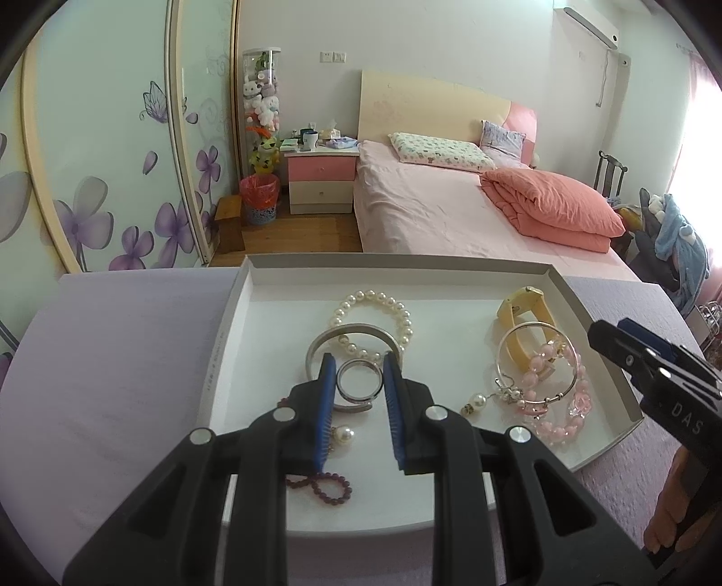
How much distance separates the camera from the white tray at (280, 316) in inches? -> about 8.8 inches
How far is the pearl earring at (346, 434) from where the picture was taken in inches? -> about 6.1 inches
Find the distance between the pink bed at (451, 217) and the camera. I need it in inches. -> about 41.6 inches
Nearer to camera: the silver cuff at (314, 348), or the spot at pixel (358, 75)? -> the silver cuff at (314, 348)
